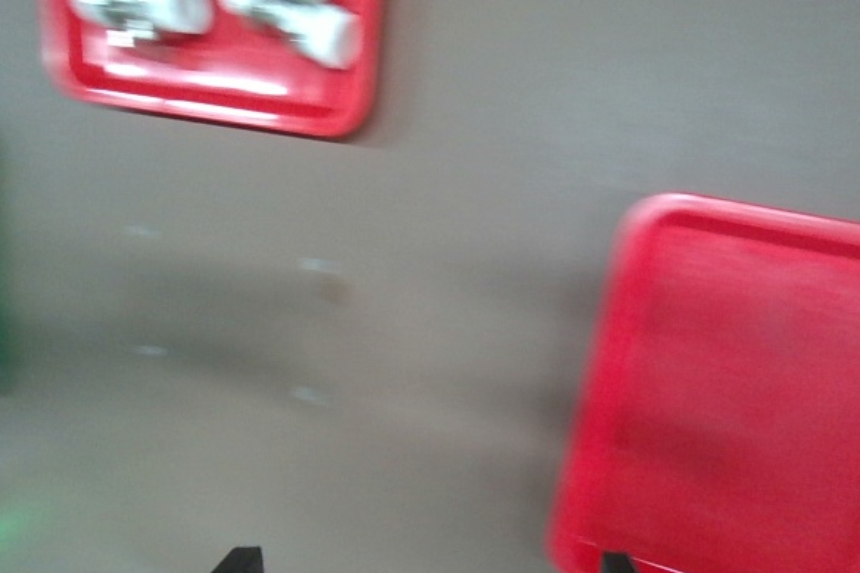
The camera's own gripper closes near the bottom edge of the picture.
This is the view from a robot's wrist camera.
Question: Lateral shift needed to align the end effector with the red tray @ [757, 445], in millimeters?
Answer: 236 millimeters right

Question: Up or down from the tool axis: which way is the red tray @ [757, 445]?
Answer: down

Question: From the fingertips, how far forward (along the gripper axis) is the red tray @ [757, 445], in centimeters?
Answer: 27.8 centimeters

